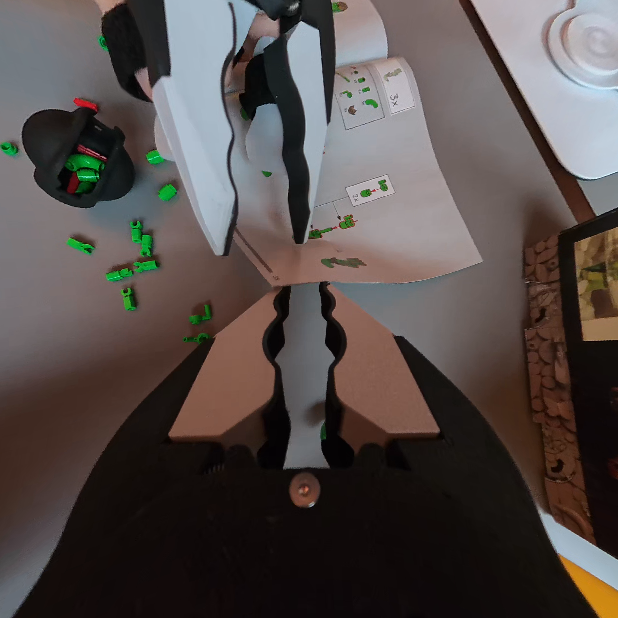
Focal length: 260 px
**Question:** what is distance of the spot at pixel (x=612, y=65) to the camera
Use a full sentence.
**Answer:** Along the camera's viewing axis, the spot at pixel (x=612, y=65) is 226 millimeters out.

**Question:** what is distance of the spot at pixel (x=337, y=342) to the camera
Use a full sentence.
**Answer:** Along the camera's viewing axis, the spot at pixel (x=337, y=342) is 101 millimeters out.

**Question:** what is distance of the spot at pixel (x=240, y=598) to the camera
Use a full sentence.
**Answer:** Along the camera's viewing axis, the spot at pixel (x=240, y=598) is 38 millimeters out.

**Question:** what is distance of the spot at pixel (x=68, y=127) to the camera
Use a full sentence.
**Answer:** Along the camera's viewing axis, the spot at pixel (x=68, y=127) is 139 millimeters out.

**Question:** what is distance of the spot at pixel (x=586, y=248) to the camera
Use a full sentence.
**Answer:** Along the camera's viewing axis, the spot at pixel (x=586, y=248) is 161 millimeters out.

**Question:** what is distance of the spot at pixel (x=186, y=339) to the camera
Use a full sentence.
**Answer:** Along the camera's viewing axis, the spot at pixel (x=186, y=339) is 164 millimeters out.

